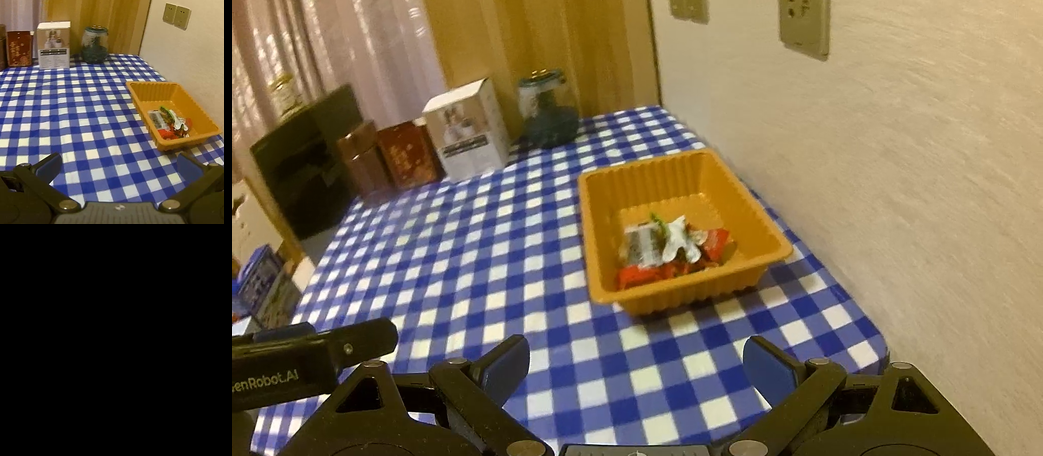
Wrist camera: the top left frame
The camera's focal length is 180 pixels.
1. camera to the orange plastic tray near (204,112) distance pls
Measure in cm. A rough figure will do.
The depth is 48 centimeters.
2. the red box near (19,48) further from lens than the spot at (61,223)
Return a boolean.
true
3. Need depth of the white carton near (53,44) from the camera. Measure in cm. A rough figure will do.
Somewhere near 64 centimeters.
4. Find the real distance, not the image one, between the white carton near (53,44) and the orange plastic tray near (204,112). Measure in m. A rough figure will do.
Best guess: 0.60 meters.
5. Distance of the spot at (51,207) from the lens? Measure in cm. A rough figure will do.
About 6 centimeters from the camera.
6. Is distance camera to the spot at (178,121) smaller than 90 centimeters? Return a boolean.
true
